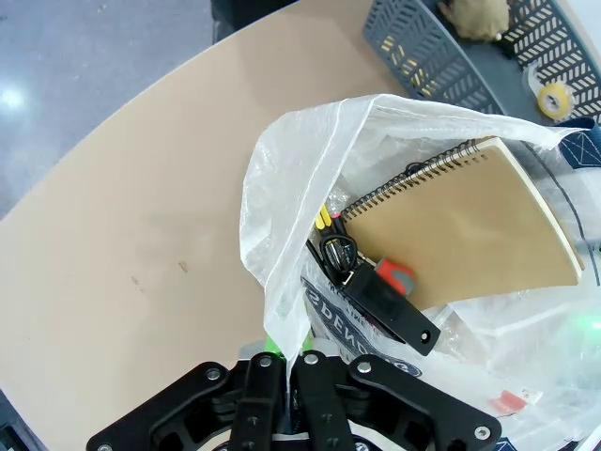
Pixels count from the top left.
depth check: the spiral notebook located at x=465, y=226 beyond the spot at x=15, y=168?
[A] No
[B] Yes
A
